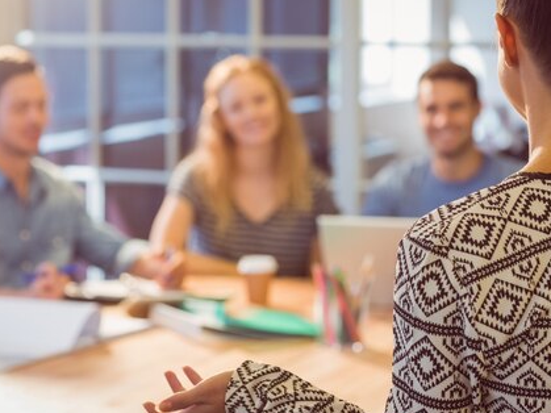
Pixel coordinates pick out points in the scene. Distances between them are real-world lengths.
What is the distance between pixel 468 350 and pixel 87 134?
408 centimetres

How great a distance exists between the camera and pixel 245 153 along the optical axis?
13.6 feet

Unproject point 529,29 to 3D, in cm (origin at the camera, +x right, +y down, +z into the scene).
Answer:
(26, -18, 133)

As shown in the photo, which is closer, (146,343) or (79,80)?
(146,343)

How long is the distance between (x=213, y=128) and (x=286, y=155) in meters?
0.26

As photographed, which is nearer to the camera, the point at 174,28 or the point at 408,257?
the point at 408,257

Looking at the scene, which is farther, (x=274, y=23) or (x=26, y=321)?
(x=274, y=23)

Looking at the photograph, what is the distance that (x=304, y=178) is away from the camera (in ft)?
13.5

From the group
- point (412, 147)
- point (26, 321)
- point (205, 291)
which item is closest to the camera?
point (26, 321)

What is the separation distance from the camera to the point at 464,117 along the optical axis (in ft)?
13.2

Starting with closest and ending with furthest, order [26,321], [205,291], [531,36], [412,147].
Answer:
[531,36] < [26,321] < [205,291] < [412,147]

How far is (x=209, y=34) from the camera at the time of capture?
16.2 feet

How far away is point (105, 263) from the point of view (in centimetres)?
403

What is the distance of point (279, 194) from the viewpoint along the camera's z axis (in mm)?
4109

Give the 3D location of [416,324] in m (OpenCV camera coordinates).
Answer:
(0.15, 0.12, 1.33)

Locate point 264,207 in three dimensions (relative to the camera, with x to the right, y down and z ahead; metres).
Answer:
(-0.03, 0.00, 4.10)

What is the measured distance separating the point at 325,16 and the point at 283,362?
224 cm

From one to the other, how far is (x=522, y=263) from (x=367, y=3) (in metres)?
3.47

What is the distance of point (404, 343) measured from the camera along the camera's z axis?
135 cm

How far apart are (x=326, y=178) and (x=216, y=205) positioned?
53cm

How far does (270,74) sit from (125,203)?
49.5 inches

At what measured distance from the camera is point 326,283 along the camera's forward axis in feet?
9.42

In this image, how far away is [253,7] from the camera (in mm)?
4827
